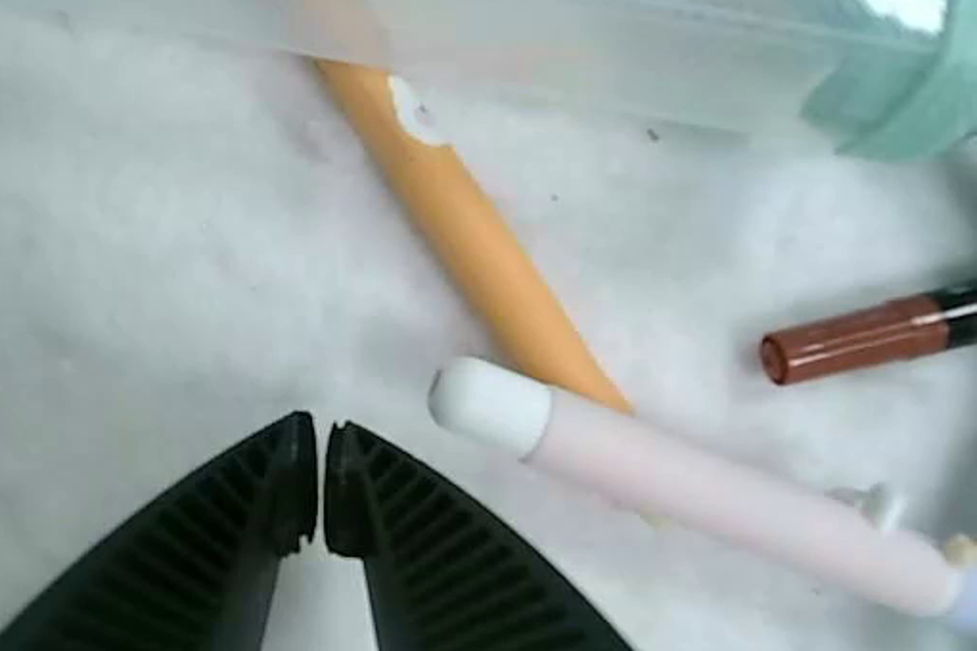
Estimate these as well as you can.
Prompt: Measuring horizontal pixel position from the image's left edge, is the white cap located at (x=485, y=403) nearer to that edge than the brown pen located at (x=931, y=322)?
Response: Yes.

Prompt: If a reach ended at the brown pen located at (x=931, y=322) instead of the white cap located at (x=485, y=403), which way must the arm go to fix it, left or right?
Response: Left.

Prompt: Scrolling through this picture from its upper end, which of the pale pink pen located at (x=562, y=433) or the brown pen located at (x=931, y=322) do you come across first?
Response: The brown pen.

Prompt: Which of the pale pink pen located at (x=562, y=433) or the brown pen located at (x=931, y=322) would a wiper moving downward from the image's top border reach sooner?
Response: The brown pen.

